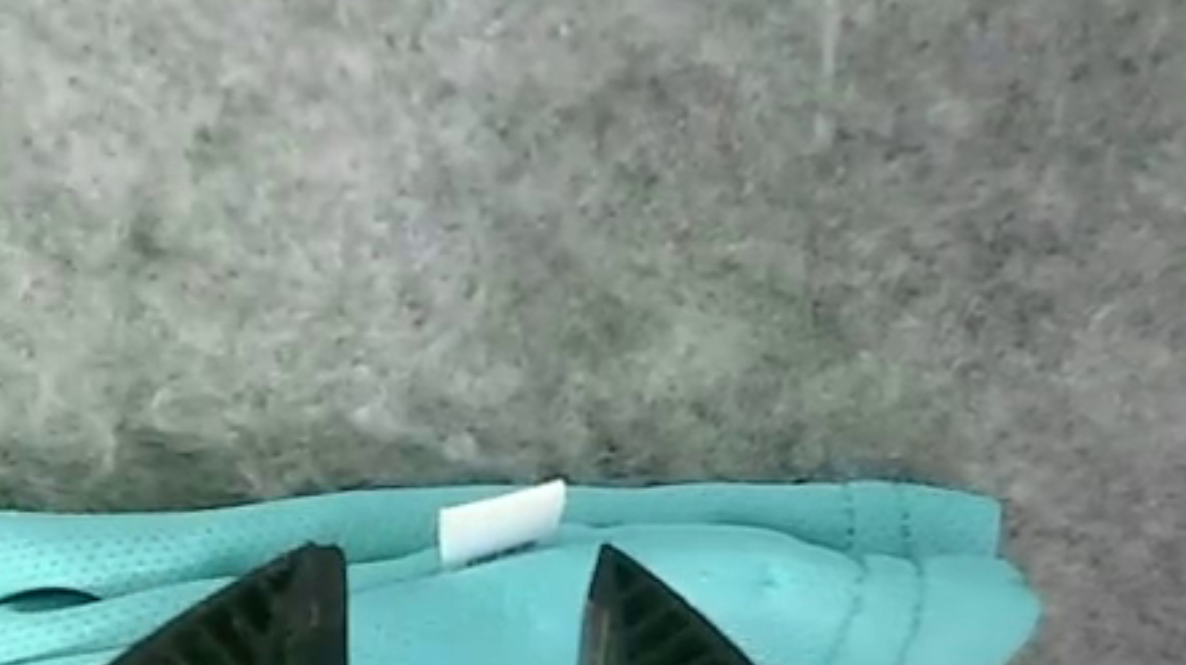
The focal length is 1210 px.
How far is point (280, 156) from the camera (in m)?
0.137
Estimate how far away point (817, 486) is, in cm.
15.4
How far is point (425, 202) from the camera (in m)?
0.139
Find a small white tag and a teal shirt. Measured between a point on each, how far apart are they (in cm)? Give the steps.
Small white tag: at (505, 524), depth ~ 15.1 cm
Teal shirt: at (809, 634), depth ~ 14.9 cm
Gap in the image plane ~ 3.9 cm
Depth gap = 15.1 - 14.9 = 0.2 cm
Straight-line distance = sqrt(gap in the image plane**2 + depth gap**2) = sqrt(3.9**2 + 0.2**2) = 3.9 cm
